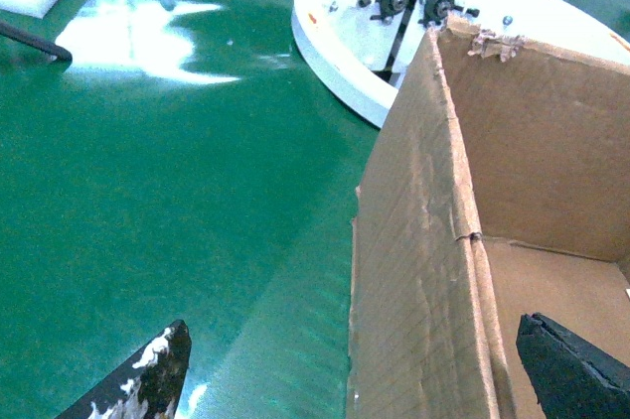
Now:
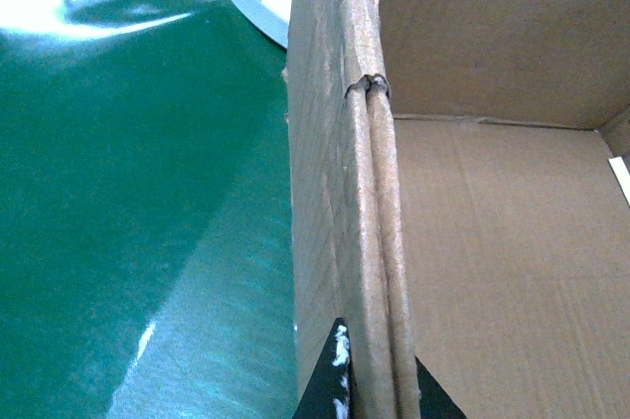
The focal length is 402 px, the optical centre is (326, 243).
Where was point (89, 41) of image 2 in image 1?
[195, 86]
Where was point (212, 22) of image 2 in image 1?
[293, 84]
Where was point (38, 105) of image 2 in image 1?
[144, 137]
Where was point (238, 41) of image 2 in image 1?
[314, 102]
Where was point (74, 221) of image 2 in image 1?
[165, 240]
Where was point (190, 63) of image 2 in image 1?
[272, 116]
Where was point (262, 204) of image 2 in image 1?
[326, 247]
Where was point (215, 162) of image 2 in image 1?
[287, 205]
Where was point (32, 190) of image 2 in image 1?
[133, 208]
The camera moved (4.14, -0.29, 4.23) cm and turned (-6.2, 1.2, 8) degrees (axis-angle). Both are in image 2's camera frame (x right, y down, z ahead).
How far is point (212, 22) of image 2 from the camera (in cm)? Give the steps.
Same point in image 1: (293, 84)
Lens distortion: small
Corrected for the turn = (293, 84) rotated by (6.2, -1.2, -8) degrees = (257, 38)
Shift in x = 257 − 212 = 45 px
Pixels from centre = 257 − 326 = -69 px
Depth = (focal length × move right − pixels from centre × move ahead) ÷ shift = (402 × 4.14 − (-69) × 4.23) ÷ 45 = (1664.28 − (-291.87)) ÷ 45 = 1956.15 ÷ 45 = 43.5 cm
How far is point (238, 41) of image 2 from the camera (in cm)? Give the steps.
Same point in image 1: (314, 102)
Lens distortion: small
Corrected for the turn = (314, 102) rotated by (6.2, -1.2, -8) degrees = (281, 55)
Shift in x = 281 − 238 = 43 px
Pixels from centre = 281 − 326 = -45 px
Depth = (focal length × move right − pixels from centre × move ahead) ÷ shift = (402 × 4.14 − (-45) × 4.23) ÷ 43 = (1664.28 − (-190.35)) ÷ 43 = 1854.63 ÷ 43 = 43.1 cm
